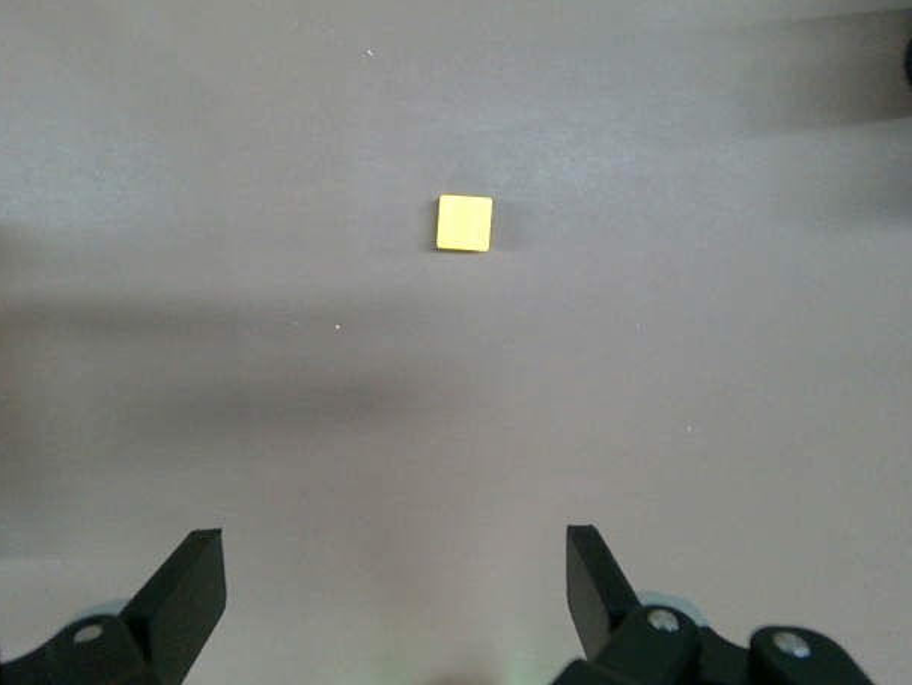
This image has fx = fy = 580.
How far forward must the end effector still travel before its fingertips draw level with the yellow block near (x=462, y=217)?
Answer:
0.415 meters
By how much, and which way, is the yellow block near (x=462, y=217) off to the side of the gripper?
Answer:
right: 0.042 meters
